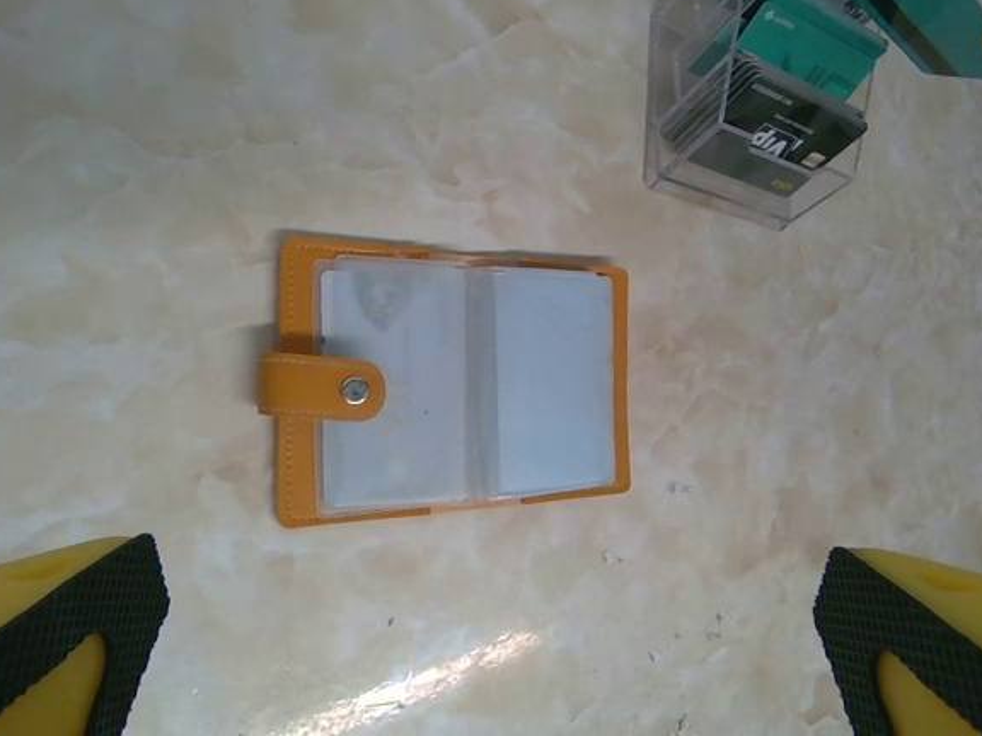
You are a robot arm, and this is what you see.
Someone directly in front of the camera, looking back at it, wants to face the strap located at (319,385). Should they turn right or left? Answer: Right.
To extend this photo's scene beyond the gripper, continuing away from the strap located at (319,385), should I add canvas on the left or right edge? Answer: Right.
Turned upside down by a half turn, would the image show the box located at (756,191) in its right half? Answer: No.
